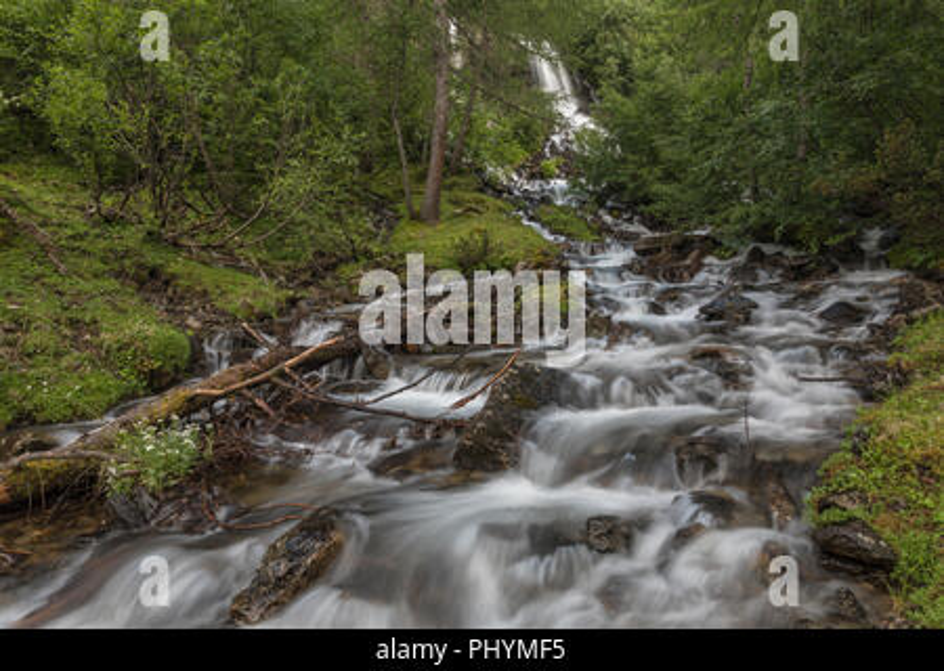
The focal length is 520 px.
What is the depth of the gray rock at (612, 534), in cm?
384.2
